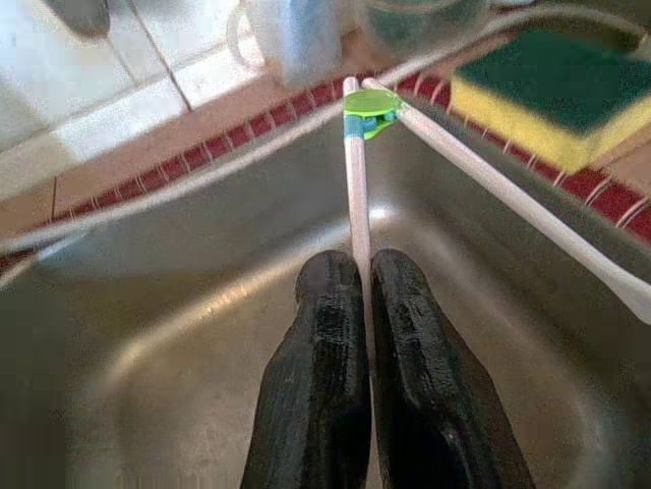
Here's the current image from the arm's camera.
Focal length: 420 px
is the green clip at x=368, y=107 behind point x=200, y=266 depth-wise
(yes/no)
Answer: No.
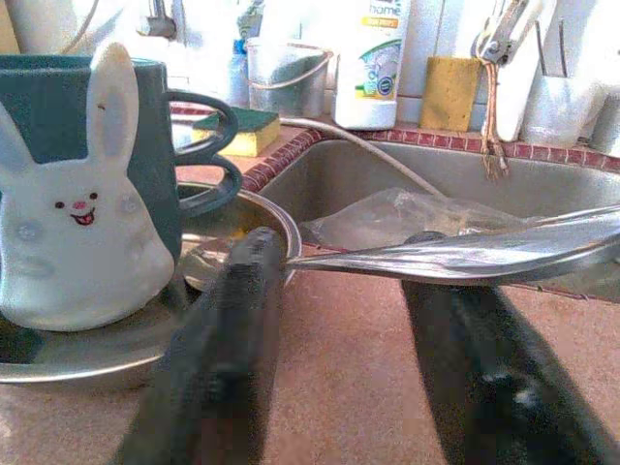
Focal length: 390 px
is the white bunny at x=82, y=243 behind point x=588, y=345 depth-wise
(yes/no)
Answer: No.
